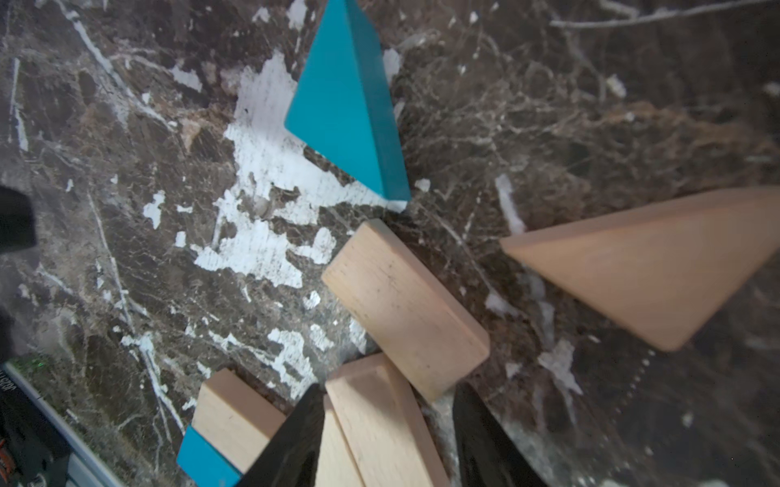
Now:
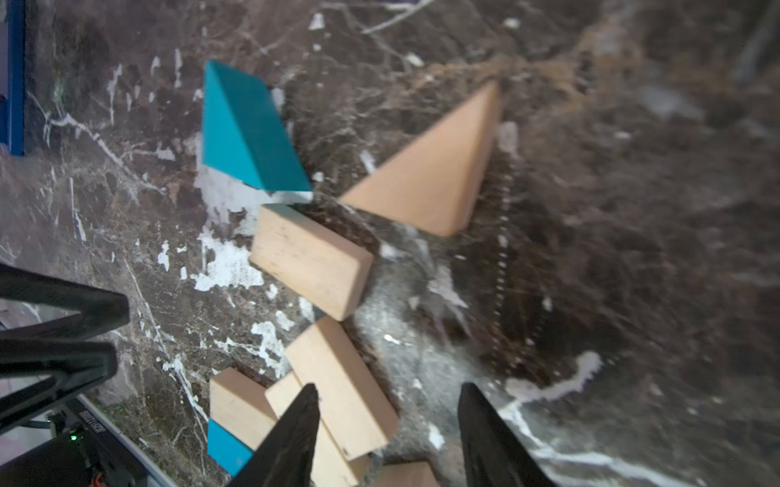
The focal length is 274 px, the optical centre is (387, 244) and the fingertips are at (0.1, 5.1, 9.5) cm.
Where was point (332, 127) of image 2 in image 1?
[464, 129]
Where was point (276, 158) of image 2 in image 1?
[390, 152]
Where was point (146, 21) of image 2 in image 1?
out of view
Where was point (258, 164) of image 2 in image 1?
[380, 160]
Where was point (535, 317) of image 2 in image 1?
[666, 429]
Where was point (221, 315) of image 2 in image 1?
[227, 305]
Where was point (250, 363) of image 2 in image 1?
[256, 372]
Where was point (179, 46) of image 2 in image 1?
out of view
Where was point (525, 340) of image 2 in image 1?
[643, 448]
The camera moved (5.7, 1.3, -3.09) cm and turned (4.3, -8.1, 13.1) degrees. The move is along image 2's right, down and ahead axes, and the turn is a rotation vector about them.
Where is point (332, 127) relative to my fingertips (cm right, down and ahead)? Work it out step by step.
Match in image 1: (464, 129)
Lens distortion: small
With the camera's turn undone = (464, 129) rotated by (-4.3, 8.1, -13.1) degrees = (478, 129)
Parallax in x = 478 - 332 = 146 px
Pixels from centre = 478 - 387 = 91 px
Depth = (focal length * move right - pixels from centre * move ahead) / parallax = (274 * 5.7 - 91 * (-3.09)) / 146 = (1561.8 - (-281.19)) / 146 = 1842.99 / 146 = 12.6 cm
Right of the camera: about -2.5 cm
Down from the camera: about -5.0 cm
Offset = (right, down, depth) - fingertips = (-2.5, -5.0, 12.6) - (0.1, 5.1, 9.5) = (-2.6, -10.1, 3.1) cm
Between the fingers? no
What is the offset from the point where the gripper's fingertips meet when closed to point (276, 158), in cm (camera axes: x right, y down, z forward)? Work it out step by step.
Match in image 1: (390, 152)
Lens distortion: small
With the camera's turn undone = (390, 152) rotated by (-4.3, 8.1, -13.1) degrees = (410, 171)
Parallax in x = 410 - 276 = 134 px
Pixels from centre = 410 - 387 = 23 px
Depth = (focal length * move right - pixels from centre * move ahead) / parallax = (274 * 5.7 - 23 * (-3.09)) / 134 = (1561.8 - (-71.07)) / 134 = 1632.87 / 134 = 12.2 cm
Right of the camera: about -5.0 cm
Down from the camera: about -3.6 cm
Offset = (right, down, depth) - fingertips = (-5.0, -3.6, 12.2) - (0.1, 5.1, 9.5) = (-5.1, -8.7, 2.7) cm
Between the fingers? no
